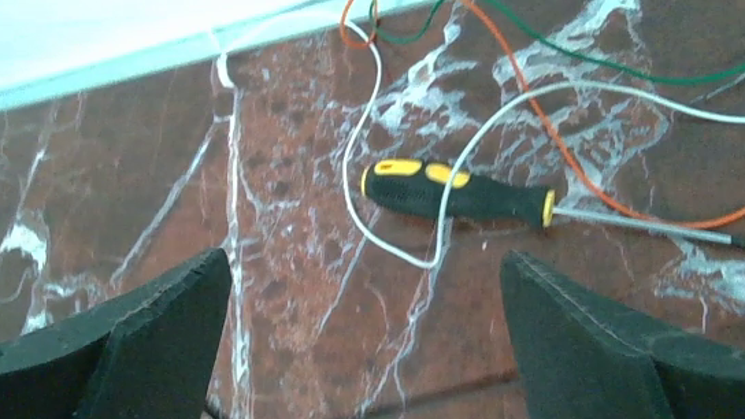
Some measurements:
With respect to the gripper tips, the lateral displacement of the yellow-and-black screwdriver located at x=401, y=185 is 2.0 cm to the right.
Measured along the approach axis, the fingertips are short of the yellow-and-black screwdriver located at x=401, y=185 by 7.2 cm.
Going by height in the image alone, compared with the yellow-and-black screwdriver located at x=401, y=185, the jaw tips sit lower.
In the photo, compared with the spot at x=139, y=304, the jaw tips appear higher.
